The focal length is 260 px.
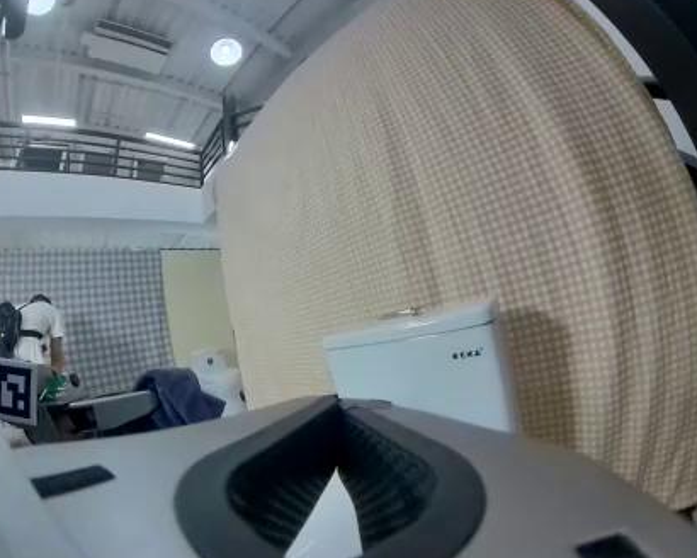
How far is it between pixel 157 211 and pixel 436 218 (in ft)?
11.93

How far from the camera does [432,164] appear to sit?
59.2 cm

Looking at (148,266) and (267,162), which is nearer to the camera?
(267,162)

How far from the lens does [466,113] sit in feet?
1.73

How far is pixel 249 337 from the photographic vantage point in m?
1.17

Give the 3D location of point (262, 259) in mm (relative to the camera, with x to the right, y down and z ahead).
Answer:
(-366, -83, 1058)

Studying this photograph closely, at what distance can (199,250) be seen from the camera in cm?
262.0

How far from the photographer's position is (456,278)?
0.58m

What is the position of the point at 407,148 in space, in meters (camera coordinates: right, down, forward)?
(0.157, -0.343, 0.628)

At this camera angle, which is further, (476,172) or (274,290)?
(274,290)

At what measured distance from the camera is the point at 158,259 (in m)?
2.29

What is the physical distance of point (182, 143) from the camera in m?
3.70

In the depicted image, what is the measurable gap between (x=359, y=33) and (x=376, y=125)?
0.40 metres

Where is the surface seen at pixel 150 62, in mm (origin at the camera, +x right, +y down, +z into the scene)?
(-3189, -3523, 2712)

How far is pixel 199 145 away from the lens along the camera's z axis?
397.6cm

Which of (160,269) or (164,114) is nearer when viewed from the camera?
(160,269)

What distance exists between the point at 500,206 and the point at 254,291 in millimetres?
1001

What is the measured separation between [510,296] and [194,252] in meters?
2.94

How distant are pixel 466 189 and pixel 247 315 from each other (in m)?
1.05

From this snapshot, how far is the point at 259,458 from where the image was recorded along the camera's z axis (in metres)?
0.06

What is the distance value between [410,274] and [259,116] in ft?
3.44

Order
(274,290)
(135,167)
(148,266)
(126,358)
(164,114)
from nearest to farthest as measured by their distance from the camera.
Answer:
(274,290) < (126,358) < (148,266) < (135,167) < (164,114)

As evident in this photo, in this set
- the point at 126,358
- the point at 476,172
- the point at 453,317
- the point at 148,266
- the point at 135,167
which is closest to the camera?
the point at 453,317
